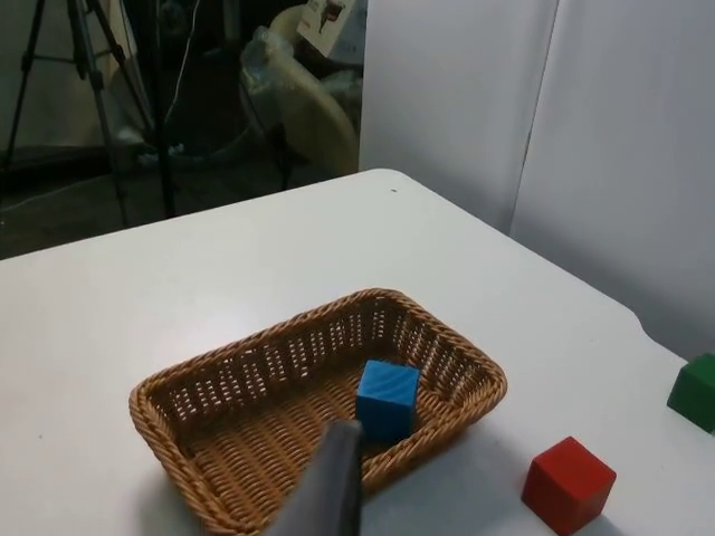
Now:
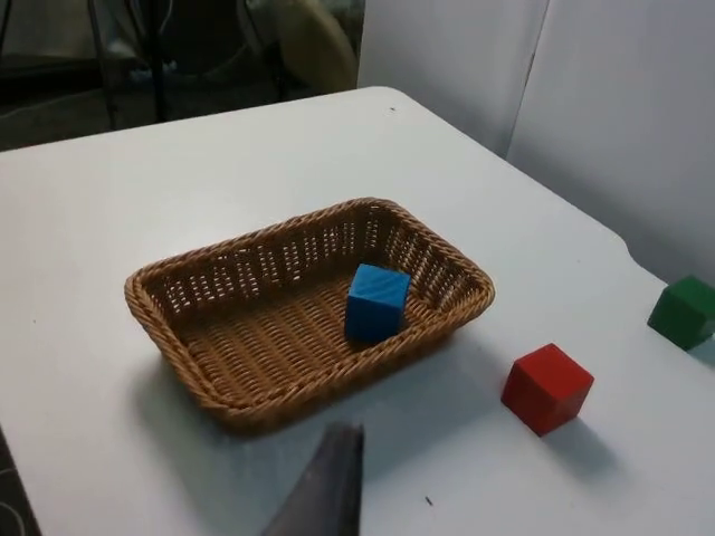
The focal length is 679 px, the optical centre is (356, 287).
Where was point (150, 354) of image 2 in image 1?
[155, 469]
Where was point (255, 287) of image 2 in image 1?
[262, 387]
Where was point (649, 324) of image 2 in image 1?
[669, 405]
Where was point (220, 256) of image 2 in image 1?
[226, 359]
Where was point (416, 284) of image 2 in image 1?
[426, 374]
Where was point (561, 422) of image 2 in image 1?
[584, 522]
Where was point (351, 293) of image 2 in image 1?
[359, 392]
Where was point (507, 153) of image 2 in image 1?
[510, 229]
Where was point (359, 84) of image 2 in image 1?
[360, 164]
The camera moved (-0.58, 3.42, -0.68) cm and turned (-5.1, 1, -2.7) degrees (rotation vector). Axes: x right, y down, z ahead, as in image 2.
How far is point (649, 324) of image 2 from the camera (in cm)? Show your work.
Match in image 1: (669, 405)
Lens distortion: small
With the camera's turn undone = (669, 405) rotated by (5.1, -1, 2.7) degrees = (647, 357)
Parallax in y = 357 - 324 = 33 px
Pixels from centre = 357 - 287 = 70 px
Depth = (focal length * move down - pixels from centre * move ahead) / parallax = (679 * 3.42 - 70 * (-0.68)) / 33 = (2322.18 - (-47.6)) / 33 = 2369.78 / 33 = 71.8 cm
